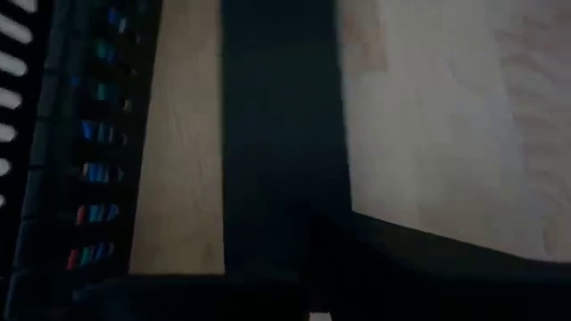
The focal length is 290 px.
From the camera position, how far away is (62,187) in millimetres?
107

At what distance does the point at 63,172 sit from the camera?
0.107 metres

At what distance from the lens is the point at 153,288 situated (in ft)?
0.114

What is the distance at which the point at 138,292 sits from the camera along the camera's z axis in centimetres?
3.5

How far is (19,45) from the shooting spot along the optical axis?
11.7cm

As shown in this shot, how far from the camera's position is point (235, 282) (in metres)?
0.035

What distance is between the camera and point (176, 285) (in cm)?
3.5

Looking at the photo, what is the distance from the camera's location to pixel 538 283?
1.39 inches

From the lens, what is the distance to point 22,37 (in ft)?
0.384
